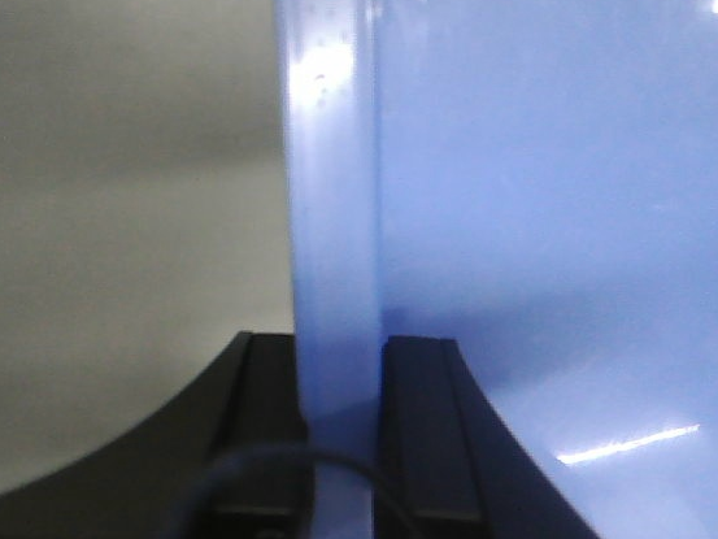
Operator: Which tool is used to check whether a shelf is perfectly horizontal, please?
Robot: A spirit level
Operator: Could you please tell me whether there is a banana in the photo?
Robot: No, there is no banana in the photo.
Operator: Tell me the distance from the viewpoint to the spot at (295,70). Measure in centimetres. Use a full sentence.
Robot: From the lens, the spot at (295,70) is about 8.5 centimetres away.
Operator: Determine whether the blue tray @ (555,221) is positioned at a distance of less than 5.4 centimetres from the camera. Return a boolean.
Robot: false
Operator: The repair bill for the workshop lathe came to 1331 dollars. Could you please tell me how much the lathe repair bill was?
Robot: 1331 dollars
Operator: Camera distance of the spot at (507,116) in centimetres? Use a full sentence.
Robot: The spot at (507,116) appears at a camera distance of 12.3 centimetres.
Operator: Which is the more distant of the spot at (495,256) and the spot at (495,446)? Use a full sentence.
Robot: Of the spot at (495,256) and the spot at (495,446), the more distant from the viewpoint is the spot at (495,256).
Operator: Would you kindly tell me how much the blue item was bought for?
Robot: The photo can't show what the blue item was bought for.
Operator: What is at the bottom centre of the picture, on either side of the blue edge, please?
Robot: Black gripper fingers
